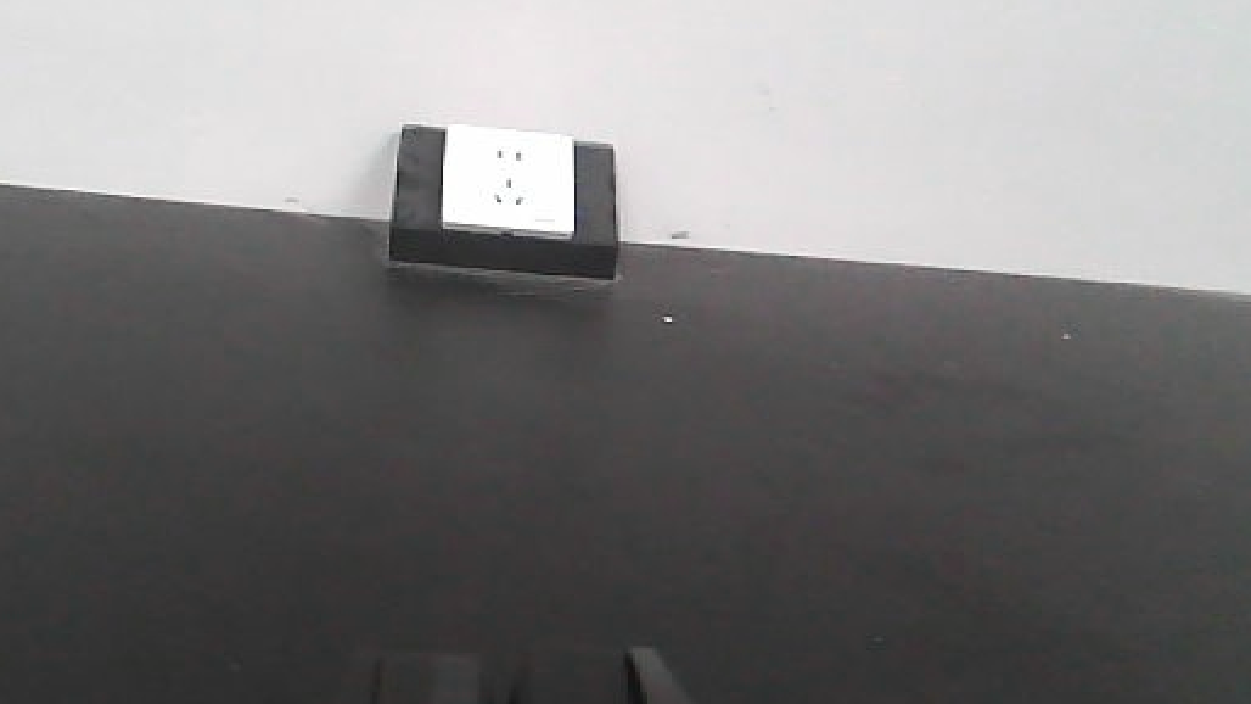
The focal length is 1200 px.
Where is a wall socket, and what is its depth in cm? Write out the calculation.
Position in the image: (509, 179)
Opposite edges: (444, 175), (573, 187)
Size in the image = sqrt((573 - 444)^2 + (187 - 175)^2) = 130 px
Physical size: about 8.4 cm
Depth = focal length * physical size / size in the image = 1200 * 8.4 / 130 = 77.5 cm
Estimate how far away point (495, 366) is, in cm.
62.9
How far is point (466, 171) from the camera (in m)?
0.780
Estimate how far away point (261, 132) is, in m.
0.813
